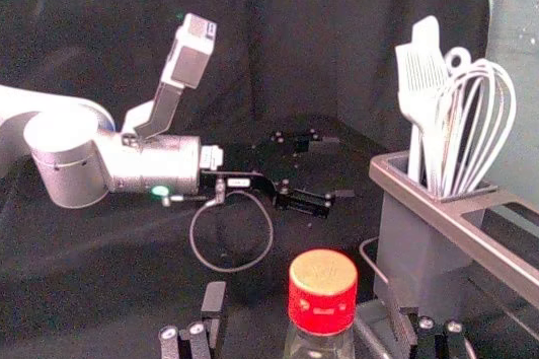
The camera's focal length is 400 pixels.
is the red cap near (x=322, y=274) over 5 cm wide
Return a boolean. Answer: false
